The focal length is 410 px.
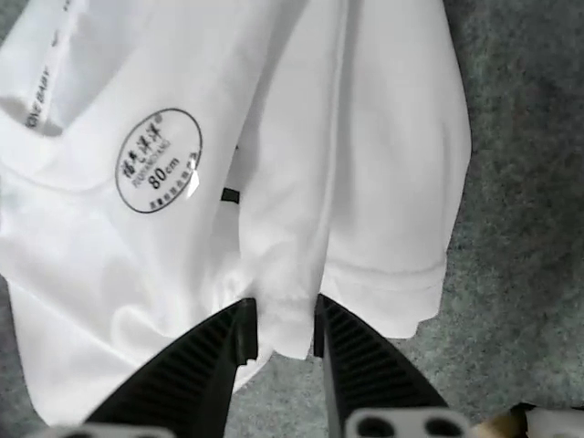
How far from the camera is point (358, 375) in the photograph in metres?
0.097

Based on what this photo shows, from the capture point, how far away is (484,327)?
0.658ft

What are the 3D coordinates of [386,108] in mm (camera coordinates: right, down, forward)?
(37, -38, 149)

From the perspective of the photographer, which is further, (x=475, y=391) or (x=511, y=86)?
(x=475, y=391)

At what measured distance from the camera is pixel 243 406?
22.3 centimetres

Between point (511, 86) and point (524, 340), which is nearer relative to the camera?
point (511, 86)

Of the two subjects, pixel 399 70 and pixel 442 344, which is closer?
pixel 399 70

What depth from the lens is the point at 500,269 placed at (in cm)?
18.7

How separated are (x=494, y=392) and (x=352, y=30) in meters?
0.194

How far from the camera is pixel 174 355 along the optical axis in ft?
0.343

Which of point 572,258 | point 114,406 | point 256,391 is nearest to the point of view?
point 114,406

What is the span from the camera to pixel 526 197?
0.172 meters

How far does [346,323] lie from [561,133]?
11.7 centimetres

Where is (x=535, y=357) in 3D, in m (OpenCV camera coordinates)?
(0.127, 0.071, 0.209)

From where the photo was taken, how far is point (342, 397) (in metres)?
0.090

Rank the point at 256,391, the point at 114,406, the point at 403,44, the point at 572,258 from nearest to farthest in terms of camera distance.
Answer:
the point at 114,406, the point at 403,44, the point at 572,258, the point at 256,391

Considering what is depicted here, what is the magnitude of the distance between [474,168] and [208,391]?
131 mm

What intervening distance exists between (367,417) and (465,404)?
6.83 inches

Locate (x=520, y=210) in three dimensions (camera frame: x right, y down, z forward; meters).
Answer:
(0.099, -0.002, 0.174)

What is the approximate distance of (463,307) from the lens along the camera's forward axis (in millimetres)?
195

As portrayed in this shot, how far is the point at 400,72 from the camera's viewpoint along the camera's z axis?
145 millimetres

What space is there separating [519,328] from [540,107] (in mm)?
107

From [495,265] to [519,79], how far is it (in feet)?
0.263
